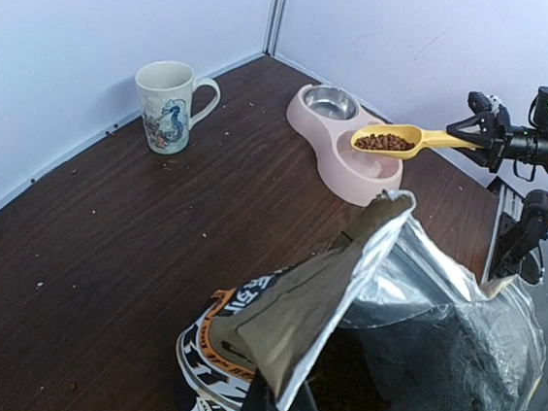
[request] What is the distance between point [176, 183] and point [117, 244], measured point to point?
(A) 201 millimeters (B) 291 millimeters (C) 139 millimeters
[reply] (C)
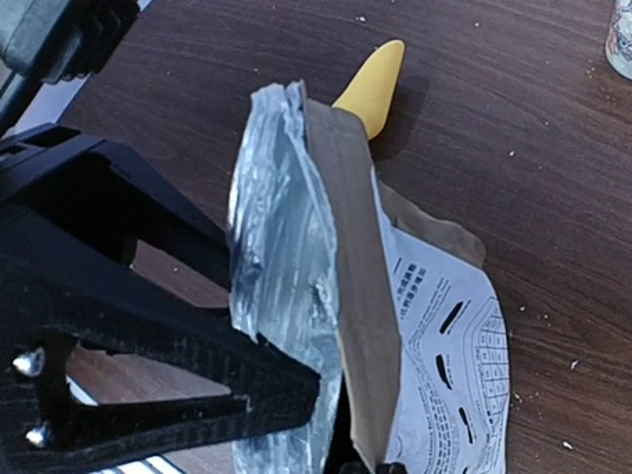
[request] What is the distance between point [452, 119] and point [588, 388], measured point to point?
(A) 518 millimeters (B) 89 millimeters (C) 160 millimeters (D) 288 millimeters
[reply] (D)
